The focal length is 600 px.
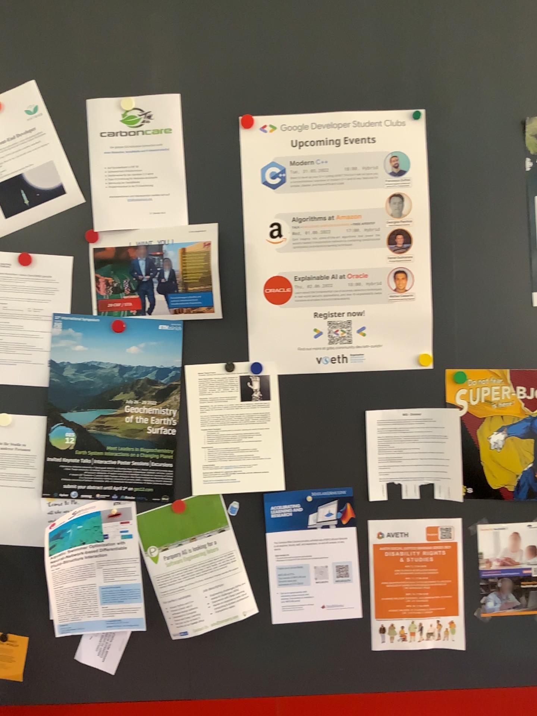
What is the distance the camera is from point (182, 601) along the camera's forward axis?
1342 mm

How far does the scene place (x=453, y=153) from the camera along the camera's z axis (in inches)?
52.9

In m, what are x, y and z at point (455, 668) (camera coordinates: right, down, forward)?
(0.43, 0.72, 1.35)

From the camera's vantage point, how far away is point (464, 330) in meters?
1.35

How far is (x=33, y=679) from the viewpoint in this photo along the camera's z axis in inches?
53.6

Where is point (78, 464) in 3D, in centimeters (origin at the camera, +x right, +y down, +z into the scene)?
(-43, 26, 135)

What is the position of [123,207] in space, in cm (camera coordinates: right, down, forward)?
(-32, -32, 134)

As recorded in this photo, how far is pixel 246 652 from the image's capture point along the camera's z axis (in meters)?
1.36

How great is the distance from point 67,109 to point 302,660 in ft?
4.46

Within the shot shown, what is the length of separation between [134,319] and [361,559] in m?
0.75

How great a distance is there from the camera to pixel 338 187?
134 cm

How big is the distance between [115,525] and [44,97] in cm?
98

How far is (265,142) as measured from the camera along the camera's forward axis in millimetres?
1341

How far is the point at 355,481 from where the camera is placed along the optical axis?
136 cm

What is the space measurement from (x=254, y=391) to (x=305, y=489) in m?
0.25

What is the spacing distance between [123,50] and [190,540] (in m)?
1.11

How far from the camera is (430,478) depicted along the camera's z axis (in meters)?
1.35

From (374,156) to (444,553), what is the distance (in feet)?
2.99
